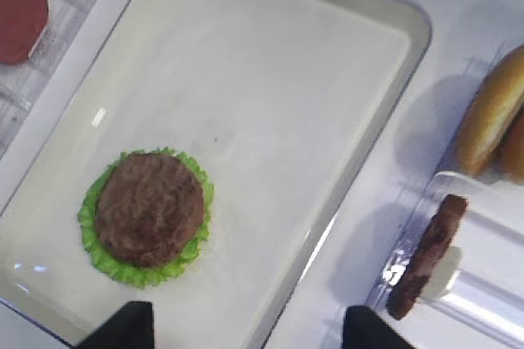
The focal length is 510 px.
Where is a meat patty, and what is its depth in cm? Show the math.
Pixel: (150, 213)
Edge pixels: (110, 253), (185, 167)
Size in the image = √((185 − 110)² + (253 − 167)²) = 114 px
True size ≈ 8.9 cm
Depth = focal length × true size ÷ size in the image = 510 × 8.9 ÷ 114 = 39.8 cm
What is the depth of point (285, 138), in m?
0.432
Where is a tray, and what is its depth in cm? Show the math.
Pixel: (248, 95)
Edge pixels: (77, 93), (324, 228)
Size in the image = √((324 − 77)² + (228 − 93)²) = 281 px
True size ≈ 24.5 cm
Depth = focal length × true size ÷ size in the image = 510 × 24.5 ÷ 281 = 44.5 cm
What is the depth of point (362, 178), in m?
0.417
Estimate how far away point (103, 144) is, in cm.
45.9
